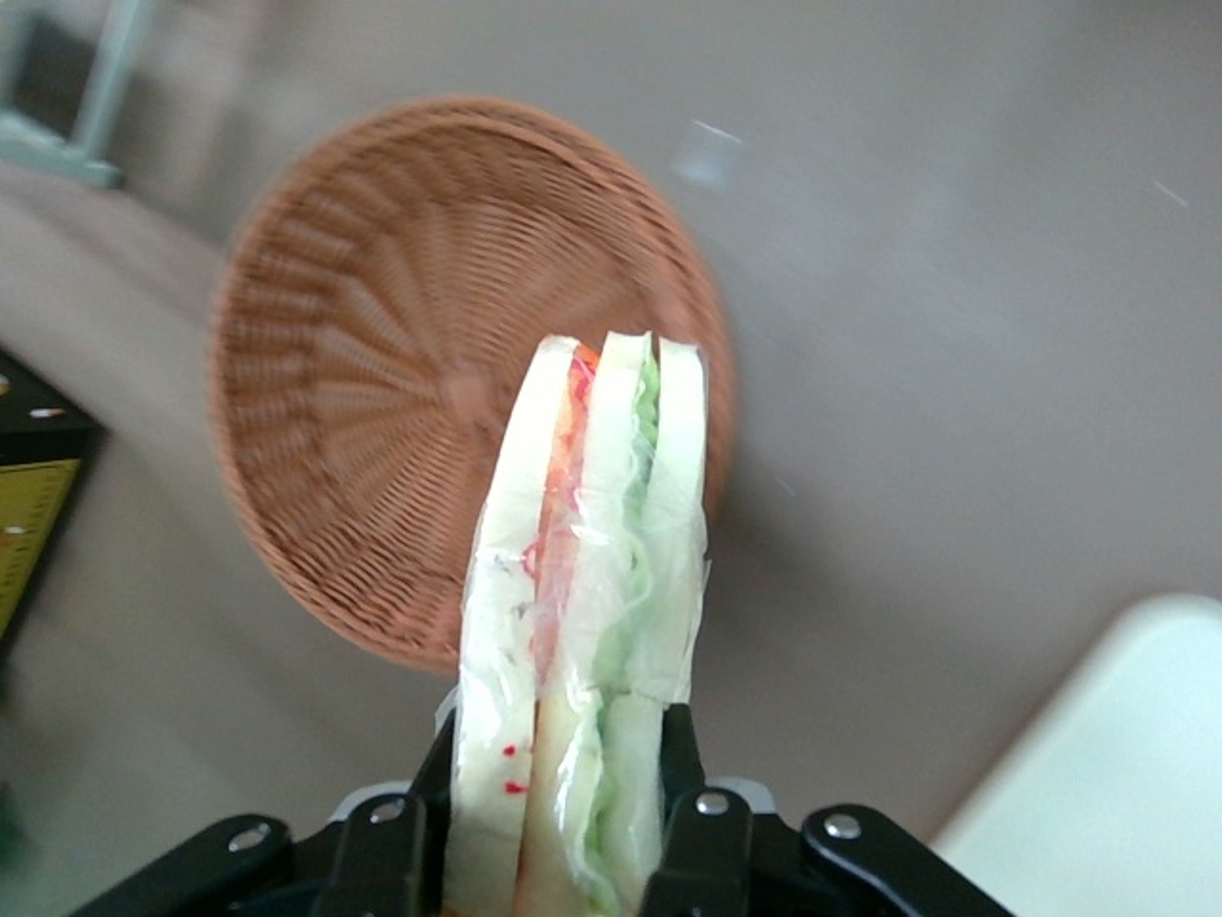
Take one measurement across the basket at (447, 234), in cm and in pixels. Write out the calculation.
True size ≈ 26.9 cm
Edges: (236, 501), (679, 223)
Size in the image = √((679 − 236)² + (501 − 223)²) = 523 px
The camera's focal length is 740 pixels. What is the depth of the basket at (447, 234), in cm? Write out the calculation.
Depth = focal length × true size ÷ size in the image = 740 × 26.9 ÷ 523 = 38.1 cm
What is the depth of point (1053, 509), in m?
0.36
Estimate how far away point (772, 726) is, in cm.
41.0
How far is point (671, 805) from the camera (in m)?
0.12
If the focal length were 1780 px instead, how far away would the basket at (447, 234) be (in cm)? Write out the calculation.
Depth = focal length × true size ÷ size in the image = 1780 × 26.9 ÷ 523 = 91.6 cm
